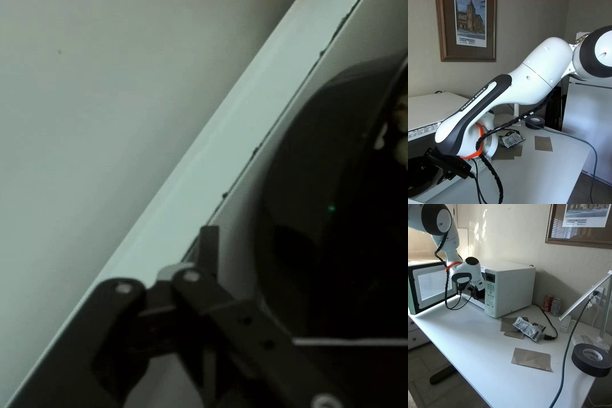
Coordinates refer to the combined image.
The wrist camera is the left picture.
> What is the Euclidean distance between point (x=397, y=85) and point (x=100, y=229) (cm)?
about 13.9 cm
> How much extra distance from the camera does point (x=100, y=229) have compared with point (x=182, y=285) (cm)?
about 8.0 cm
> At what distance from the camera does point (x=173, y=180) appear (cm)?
about 18.6 cm
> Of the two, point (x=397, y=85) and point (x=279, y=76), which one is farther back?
point (x=279, y=76)
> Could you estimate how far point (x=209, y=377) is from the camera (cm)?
about 10.3 cm
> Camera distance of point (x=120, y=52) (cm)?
about 18.0 cm
